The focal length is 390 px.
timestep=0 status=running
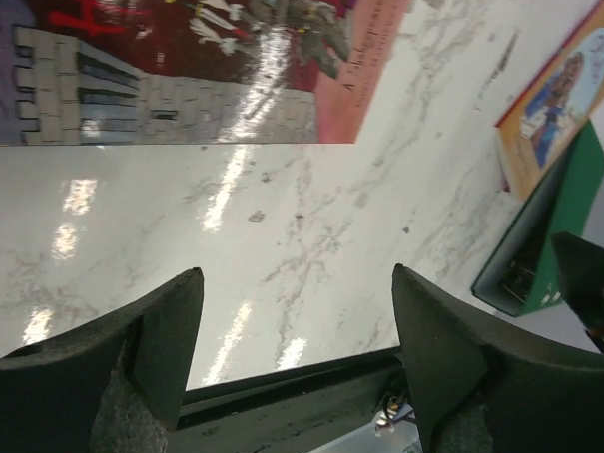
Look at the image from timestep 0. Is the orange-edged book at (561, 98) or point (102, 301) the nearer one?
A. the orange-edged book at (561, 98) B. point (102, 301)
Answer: B.
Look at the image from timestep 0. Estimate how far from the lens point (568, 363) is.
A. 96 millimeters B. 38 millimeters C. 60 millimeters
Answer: C.
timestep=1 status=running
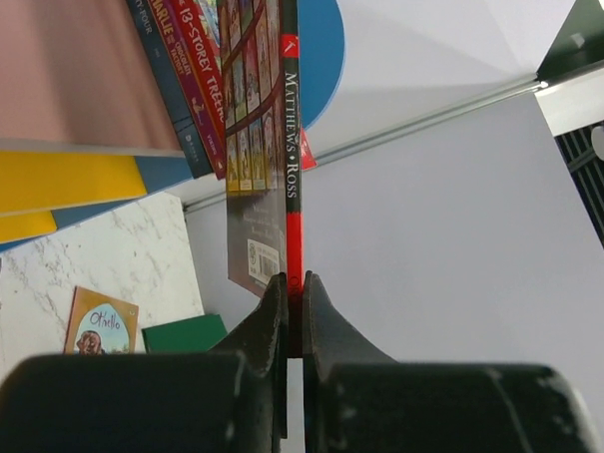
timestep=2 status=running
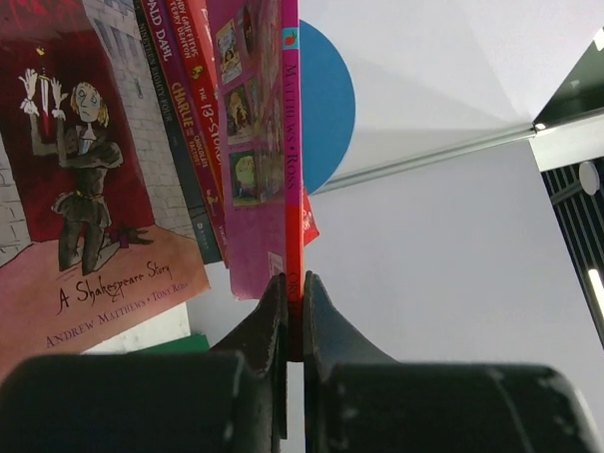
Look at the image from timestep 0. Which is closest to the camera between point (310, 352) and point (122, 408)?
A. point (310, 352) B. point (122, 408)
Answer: B.
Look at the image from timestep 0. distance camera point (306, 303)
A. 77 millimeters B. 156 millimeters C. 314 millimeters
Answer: C.
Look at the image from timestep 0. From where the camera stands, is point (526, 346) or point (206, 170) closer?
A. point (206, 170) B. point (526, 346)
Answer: B.
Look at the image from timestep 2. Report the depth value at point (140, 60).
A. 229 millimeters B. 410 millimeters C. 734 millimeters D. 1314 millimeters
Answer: A.
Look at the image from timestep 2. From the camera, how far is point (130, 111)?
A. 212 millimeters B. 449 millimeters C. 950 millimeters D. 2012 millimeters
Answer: A.
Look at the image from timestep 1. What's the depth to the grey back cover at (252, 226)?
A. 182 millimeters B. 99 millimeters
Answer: A.
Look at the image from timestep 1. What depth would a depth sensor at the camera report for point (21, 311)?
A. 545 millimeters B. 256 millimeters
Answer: A.
